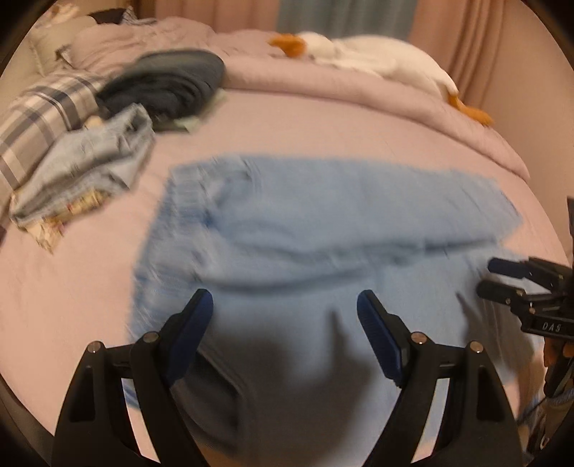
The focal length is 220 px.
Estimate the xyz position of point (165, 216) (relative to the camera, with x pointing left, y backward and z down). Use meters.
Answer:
(0.103, -0.162, -0.014)

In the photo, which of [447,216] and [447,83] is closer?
[447,216]

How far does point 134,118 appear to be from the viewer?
0.638 feet

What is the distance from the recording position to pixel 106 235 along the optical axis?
0.458ft

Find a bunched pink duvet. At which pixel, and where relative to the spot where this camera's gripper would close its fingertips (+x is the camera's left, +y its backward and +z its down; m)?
(358, 89), offset (-0.156, -0.268, -0.354)

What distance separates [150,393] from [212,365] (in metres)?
0.070

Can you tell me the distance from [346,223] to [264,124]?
0.202 m

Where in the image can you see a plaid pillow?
(39, 115)

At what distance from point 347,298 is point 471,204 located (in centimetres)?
27.4

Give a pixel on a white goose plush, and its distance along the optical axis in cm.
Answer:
[377, 54], 47.0 cm

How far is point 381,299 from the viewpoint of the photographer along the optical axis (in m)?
0.142

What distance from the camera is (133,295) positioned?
117 mm

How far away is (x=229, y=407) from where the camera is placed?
0.291ft

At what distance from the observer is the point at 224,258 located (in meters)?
0.147

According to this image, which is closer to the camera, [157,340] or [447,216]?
[157,340]

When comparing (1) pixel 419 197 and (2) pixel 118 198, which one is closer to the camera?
(2) pixel 118 198

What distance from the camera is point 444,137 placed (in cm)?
43.3

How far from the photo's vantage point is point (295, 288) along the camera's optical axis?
14.1cm

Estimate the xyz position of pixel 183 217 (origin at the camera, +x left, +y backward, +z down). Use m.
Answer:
(0.086, -0.164, -0.013)

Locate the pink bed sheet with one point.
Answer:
(72, 287)

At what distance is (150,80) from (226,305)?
300 millimetres
